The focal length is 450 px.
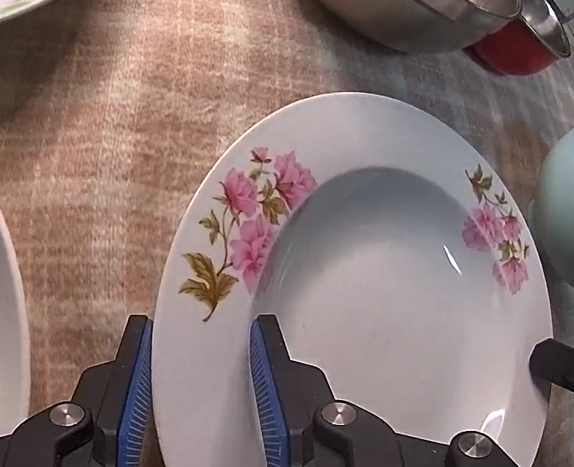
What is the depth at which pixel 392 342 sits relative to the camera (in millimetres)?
171

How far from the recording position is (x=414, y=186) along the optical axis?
0.582ft

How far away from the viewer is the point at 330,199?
0.157 metres

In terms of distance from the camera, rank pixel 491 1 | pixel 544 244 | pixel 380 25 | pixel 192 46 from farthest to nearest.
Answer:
pixel 544 244, pixel 491 1, pixel 380 25, pixel 192 46

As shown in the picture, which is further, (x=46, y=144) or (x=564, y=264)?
(x=564, y=264)

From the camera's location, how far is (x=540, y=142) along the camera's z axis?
12.12 inches

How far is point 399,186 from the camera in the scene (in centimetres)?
17.5

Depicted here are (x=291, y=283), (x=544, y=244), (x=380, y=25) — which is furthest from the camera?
(x=544, y=244)

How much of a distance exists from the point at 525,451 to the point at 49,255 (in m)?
0.219

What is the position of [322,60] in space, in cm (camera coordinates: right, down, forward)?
(1.9, -8.3, 20.8)

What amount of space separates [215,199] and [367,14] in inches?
4.88

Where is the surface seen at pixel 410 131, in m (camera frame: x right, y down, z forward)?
(0.051, -0.041, 0.178)

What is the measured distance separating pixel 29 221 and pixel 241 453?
9.6cm

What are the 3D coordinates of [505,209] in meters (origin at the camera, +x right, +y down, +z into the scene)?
(0.105, -0.010, 0.198)

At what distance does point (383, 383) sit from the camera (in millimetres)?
165

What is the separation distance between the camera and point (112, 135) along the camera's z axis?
0.145 meters

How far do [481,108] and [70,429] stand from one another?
0.937 ft

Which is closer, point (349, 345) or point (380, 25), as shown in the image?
point (349, 345)

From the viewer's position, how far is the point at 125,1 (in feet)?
0.538

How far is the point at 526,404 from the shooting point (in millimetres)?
187

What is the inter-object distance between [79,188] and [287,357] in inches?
3.39

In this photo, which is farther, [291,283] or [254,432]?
[291,283]

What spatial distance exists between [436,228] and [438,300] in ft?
0.100
